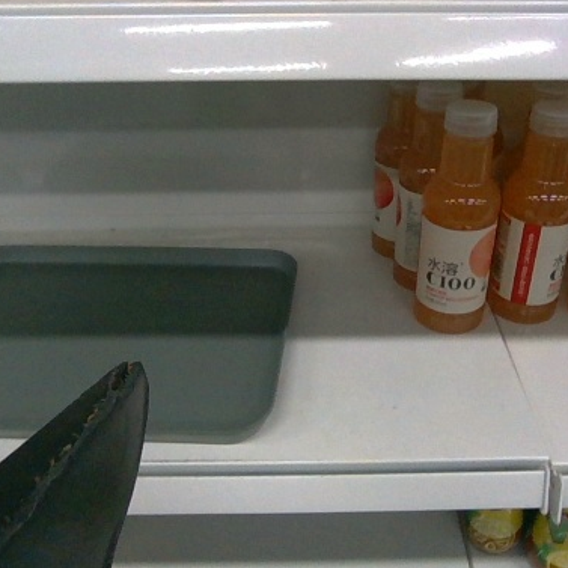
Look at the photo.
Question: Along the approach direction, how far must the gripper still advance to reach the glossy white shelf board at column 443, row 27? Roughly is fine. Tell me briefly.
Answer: Looks like 206 mm.

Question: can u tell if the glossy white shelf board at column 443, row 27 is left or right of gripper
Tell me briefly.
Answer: Right, no doubt.

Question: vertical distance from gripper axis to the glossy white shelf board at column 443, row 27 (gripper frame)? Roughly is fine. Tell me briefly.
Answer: Approximately 18 mm up.

